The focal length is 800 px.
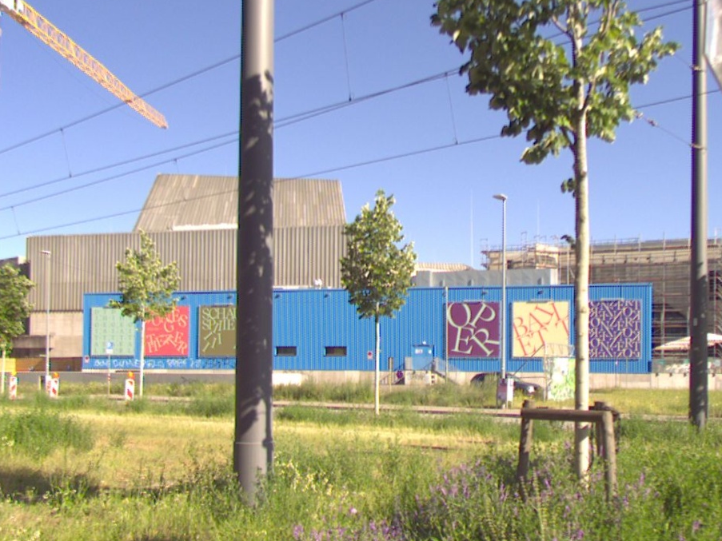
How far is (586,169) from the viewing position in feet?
18.0

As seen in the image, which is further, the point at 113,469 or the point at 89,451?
the point at 89,451

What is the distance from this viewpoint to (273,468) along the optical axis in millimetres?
10989

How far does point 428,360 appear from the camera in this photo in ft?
210

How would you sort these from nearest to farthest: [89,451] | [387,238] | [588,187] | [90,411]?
[588,187] < [89,451] < [387,238] < [90,411]

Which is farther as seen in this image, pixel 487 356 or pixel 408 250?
pixel 487 356

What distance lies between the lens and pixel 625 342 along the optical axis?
60.2 metres

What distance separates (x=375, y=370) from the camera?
64905mm

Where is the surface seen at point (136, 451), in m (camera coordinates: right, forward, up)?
(-3.68, 12.89, -2.88)

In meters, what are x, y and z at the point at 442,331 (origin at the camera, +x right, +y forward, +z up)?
(6.62, 63.95, -4.79)

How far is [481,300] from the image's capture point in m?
63.5

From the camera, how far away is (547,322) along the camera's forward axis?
2438 inches

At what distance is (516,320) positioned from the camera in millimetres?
62540

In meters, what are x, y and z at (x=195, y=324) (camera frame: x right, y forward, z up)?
(-14.37, 69.55, -4.63)

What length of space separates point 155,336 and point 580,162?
68.0 meters

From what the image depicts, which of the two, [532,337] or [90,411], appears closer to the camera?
[90,411]

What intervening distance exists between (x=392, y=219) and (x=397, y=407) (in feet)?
16.8

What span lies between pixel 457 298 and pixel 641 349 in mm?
14563

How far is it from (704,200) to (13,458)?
13.5m

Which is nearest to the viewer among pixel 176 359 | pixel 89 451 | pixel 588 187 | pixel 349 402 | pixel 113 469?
pixel 588 187

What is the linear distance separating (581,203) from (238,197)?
3.29m

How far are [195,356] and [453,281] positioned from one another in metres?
23.4

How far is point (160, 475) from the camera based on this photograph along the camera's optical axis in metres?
10.5
